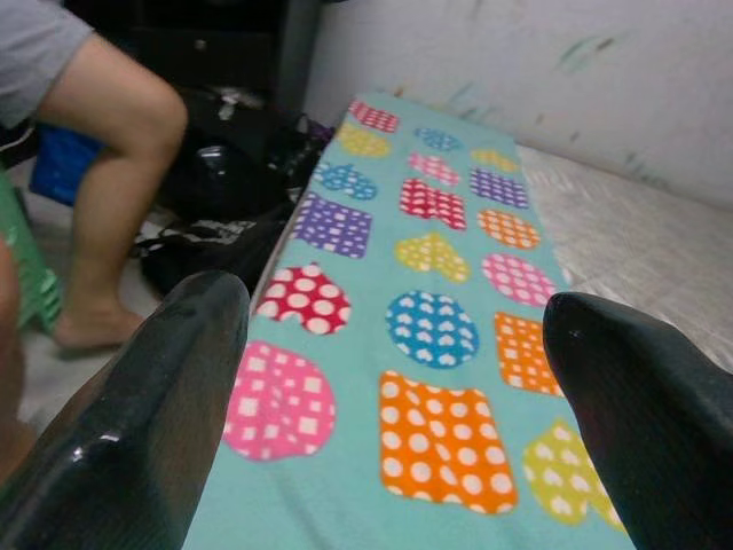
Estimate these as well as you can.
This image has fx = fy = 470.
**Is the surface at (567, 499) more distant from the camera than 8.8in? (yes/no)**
yes

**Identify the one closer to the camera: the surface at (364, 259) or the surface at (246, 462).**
The nearer one is the surface at (246, 462).

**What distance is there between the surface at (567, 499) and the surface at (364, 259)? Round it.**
That's roughly 16in.

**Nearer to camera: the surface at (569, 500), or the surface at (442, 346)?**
The surface at (569, 500) is closer to the camera.

